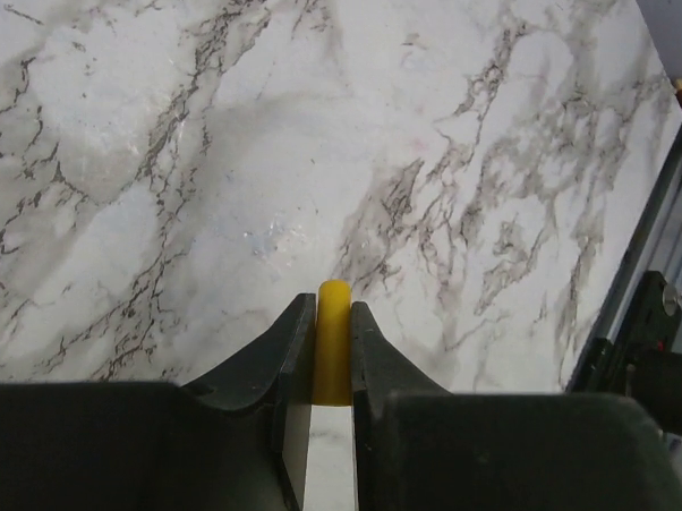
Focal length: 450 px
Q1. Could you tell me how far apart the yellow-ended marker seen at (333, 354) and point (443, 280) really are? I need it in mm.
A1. 145 mm.

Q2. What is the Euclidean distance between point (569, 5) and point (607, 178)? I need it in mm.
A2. 138 mm.

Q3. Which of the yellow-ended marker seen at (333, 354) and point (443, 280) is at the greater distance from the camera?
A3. Point (443, 280).

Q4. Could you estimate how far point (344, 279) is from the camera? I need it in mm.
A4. 224 mm.

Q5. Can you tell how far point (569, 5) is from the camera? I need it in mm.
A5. 330 mm.

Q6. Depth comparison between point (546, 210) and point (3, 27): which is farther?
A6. Point (546, 210).

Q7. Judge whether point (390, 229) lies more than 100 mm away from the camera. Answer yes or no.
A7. Yes.

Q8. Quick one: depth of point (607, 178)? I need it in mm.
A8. 359 mm.

